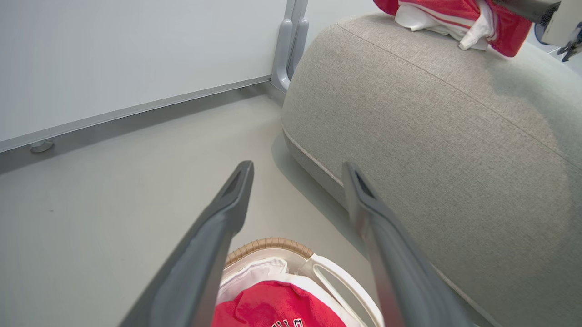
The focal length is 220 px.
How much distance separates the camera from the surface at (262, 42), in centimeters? Approx. 57.8 centimeters.
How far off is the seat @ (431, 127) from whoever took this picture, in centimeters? Approx. 26.4 centimeters.
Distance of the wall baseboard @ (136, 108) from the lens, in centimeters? Approx. 45.3 centimeters.
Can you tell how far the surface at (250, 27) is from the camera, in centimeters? Approx. 52.5 centimeters.
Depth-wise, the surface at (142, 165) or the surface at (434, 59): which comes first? The surface at (434, 59).
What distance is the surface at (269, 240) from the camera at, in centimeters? Approx. 25.6 centimeters.
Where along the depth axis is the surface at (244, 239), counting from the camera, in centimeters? Approx. 39.7 centimeters.
